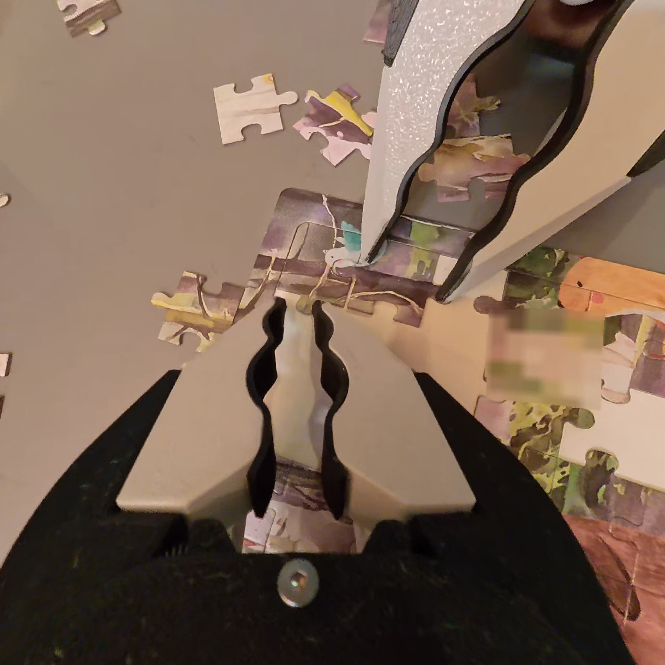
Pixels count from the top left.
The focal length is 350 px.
How much is the distance from the point at <219, 300> to the grey table at <111, 193>, in centimeters?
Answer: 8.3 cm
How much is the distance from the point at <424, 96> to the point at <122, 408>, in centimeters?
Answer: 16.4 cm
How much is the distance from the point at <471, 81> to the point at <440, 290>, in centimeters?
Answer: 10.6 cm
How much is the distance from the point at <641, 357> to the point at <166, 137>, in centimeters?
Answer: 23.5 cm
Give me the range from the camera to the point at <166, 137>. Use centimeters.
Answer: 17.8 cm
